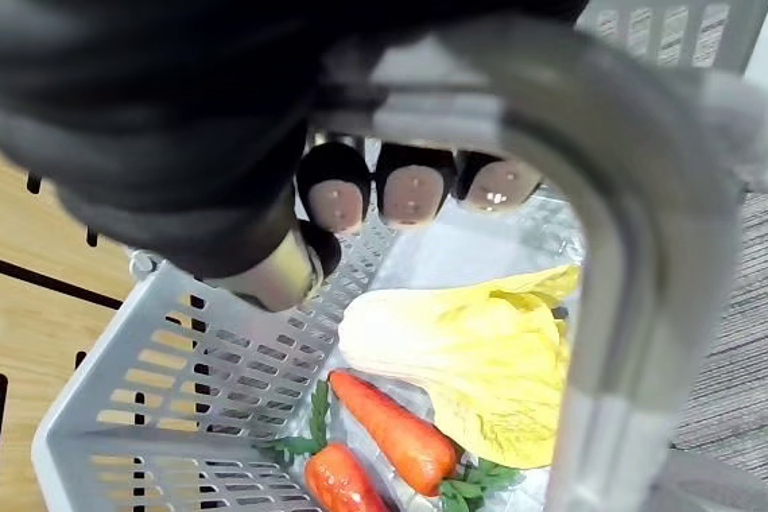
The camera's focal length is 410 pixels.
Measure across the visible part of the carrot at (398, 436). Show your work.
Physical size ≈ 12.2 cm
Opposite edges: (329, 378), (446, 476)
Size in the image = √((446 - 329)² + (476 - 378)²) = 153 px
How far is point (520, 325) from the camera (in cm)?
27.6
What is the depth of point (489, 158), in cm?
8.7
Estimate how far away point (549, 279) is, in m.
0.277
